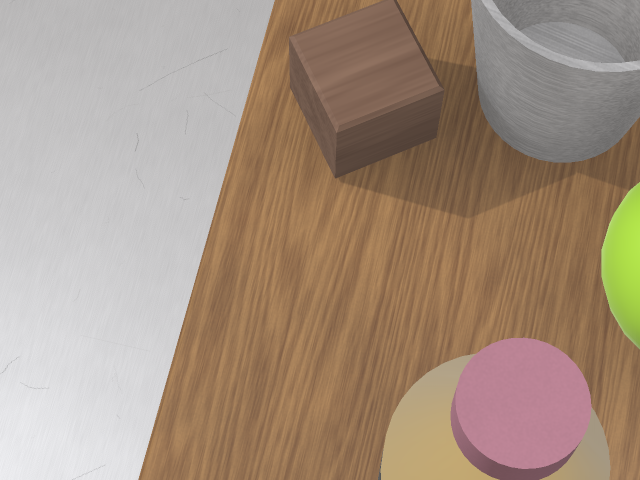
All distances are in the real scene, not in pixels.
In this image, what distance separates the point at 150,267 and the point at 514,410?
3.245ft

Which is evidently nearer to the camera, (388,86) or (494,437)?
(494,437)

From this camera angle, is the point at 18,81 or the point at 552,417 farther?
the point at 18,81

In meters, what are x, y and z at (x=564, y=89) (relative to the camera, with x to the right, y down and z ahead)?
(0.076, -0.047, 0.485)

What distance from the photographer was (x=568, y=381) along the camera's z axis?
0.344 metres

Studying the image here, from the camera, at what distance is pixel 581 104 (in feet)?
1.622

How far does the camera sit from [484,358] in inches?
13.64

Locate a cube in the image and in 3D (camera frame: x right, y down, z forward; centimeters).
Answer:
(365, 86), at (1.5, -5.1, 52.1)

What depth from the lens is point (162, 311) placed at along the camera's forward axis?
1.298m

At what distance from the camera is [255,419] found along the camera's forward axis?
0.518 metres

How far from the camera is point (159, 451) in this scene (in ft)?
1.685

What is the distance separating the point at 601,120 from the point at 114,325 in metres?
0.833

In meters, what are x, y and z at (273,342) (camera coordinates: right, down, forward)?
(-0.016, 0.035, 0.528)

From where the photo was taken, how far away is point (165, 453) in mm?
513

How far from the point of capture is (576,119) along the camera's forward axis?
50.8 cm

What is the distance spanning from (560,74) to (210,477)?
0.566ft

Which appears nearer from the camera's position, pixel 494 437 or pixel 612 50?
pixel 494 437

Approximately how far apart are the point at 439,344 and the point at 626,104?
10.2 cm
